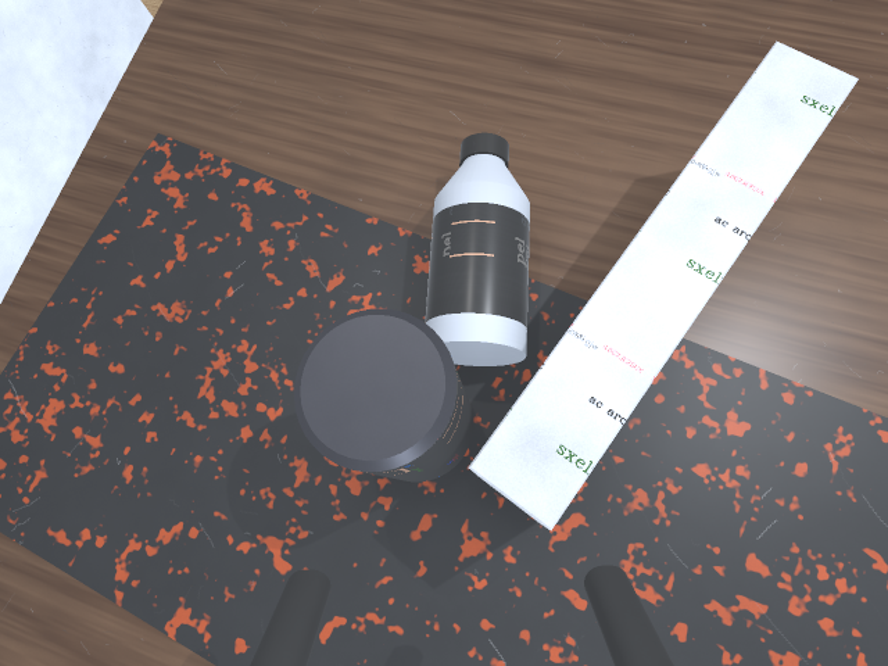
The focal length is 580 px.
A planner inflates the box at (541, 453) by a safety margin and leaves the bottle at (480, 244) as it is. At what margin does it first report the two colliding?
0.016 m

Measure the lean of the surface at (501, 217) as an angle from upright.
63°

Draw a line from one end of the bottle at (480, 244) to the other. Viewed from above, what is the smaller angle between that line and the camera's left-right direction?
86°

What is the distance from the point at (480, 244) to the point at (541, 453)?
0.125 m

